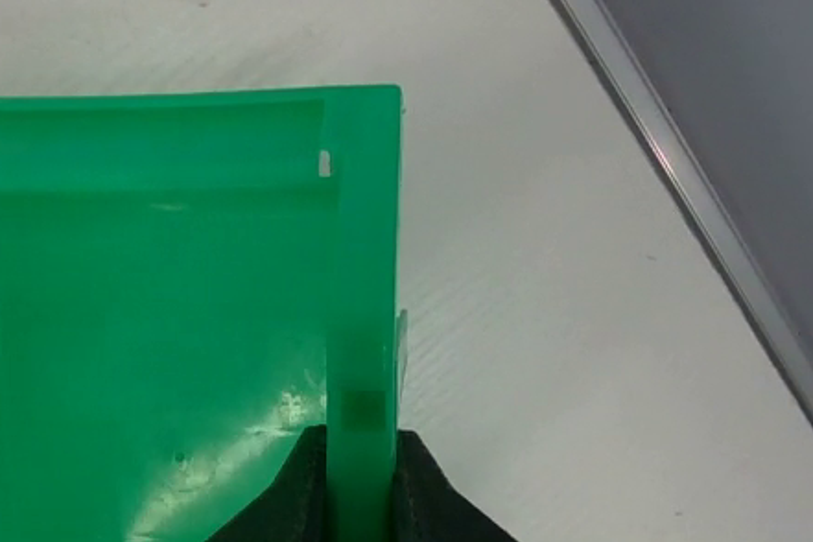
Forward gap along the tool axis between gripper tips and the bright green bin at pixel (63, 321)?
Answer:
Approximately 0.048 m.
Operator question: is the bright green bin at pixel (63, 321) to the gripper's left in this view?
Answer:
Yes.
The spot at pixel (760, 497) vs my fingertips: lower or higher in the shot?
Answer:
Lower.
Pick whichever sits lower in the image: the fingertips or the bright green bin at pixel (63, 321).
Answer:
The fingertips.
